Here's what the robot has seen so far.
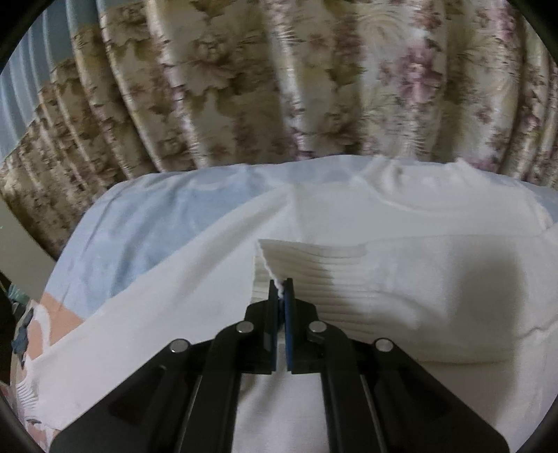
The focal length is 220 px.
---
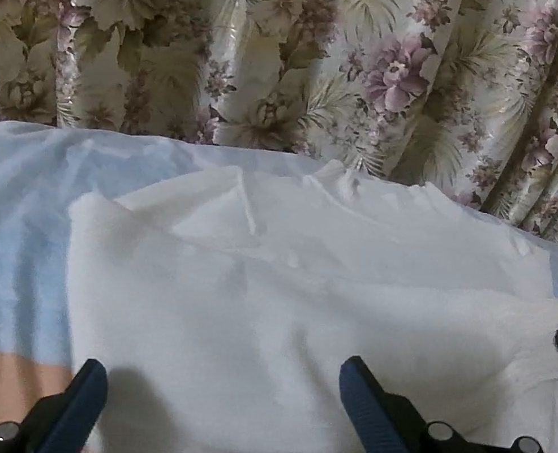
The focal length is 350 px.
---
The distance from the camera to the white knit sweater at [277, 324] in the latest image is one hundred fifty millimetres.
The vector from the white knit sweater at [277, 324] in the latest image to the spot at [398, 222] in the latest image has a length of one hundred eighty-nine millimetres.
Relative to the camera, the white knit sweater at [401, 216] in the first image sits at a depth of one hundred sixty-six millimetres.
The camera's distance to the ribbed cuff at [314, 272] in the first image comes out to one hundred thirty-seven millimetres.
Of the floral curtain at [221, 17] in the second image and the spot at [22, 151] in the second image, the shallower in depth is the spot at [22, 151] in the second image.
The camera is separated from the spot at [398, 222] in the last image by two hundred ninety-nine millimetres.
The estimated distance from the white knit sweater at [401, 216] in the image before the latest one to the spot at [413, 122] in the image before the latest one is two hundred fifty-two millimetres.
